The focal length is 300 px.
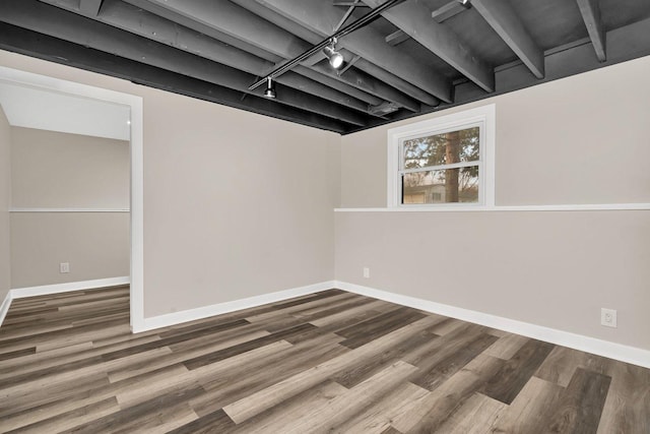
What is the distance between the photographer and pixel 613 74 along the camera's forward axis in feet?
7.93

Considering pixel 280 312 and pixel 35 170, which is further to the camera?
pixel 35 170

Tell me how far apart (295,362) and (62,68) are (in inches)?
120

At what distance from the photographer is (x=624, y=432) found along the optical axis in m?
1.58

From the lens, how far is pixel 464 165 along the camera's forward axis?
11.0ft

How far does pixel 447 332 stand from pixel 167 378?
7.83 ft

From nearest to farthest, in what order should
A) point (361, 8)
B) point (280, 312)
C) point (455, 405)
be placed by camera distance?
1. point (455, 405)
2. point (361, 8)
3. point (280, 312)

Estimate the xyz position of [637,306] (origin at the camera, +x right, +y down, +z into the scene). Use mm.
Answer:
(2356, 674, 2297)

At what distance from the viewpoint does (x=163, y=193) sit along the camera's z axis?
3043 mm

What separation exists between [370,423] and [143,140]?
9.82 ft

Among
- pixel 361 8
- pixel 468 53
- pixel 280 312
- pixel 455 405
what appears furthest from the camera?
pixel 280 312

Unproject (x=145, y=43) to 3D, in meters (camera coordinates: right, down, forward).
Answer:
(-1.47, -1.42, 2.50)

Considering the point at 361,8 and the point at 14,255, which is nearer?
the point at 361,8

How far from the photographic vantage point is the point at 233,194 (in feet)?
11.6

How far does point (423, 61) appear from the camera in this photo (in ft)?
9.68

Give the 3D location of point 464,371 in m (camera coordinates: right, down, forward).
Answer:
(1.00, 1.11, 2.18)

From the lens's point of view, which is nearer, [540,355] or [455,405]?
[455,405]

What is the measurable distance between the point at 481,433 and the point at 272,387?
1.22 meters

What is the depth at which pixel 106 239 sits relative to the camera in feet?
15.9

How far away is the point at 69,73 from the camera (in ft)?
8.39

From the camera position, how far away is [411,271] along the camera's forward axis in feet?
12.2

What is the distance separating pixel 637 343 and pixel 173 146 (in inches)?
170

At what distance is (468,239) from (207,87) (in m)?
3.22
